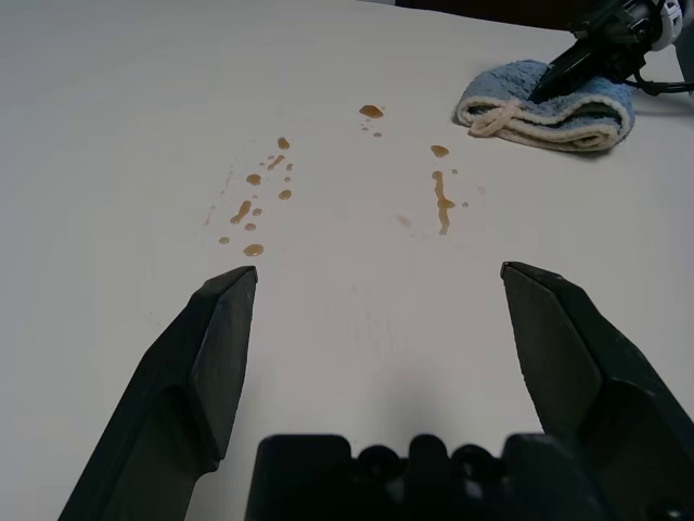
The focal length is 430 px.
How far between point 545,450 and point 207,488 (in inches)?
5.13

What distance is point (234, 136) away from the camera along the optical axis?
1.141ft

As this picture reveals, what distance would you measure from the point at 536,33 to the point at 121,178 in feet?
1.99

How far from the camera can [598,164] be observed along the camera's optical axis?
341mm

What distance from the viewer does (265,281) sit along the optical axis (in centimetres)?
22.7

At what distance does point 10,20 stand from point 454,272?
2.153ft

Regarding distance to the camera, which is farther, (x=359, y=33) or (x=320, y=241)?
(x=359, y=33)

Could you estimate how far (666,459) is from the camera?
0.217 ft

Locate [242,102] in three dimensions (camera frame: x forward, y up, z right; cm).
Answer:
(39.7, 14.9, -9.8)

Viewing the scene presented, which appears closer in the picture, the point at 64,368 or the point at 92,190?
the point at 64,368

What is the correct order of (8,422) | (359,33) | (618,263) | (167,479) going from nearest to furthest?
(167,479), (8,422), (618,263), (359,33)

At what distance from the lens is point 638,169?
0.34 metres

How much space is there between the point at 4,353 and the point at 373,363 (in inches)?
6.37

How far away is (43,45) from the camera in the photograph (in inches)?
19.06

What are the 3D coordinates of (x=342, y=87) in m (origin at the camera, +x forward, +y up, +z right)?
(0.437, 0.179, -0.006)

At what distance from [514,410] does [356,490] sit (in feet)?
0.47

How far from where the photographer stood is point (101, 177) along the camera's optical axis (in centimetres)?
29.2

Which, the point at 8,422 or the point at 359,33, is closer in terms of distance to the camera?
the point at 8,422

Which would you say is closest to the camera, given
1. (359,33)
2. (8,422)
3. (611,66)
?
(8,422)

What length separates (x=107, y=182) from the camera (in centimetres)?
28.8

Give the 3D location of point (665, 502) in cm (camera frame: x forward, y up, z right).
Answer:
(6.5, -3.7, 4.9)

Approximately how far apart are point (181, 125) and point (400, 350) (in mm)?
276

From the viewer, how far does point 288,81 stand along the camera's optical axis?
442 millimetres
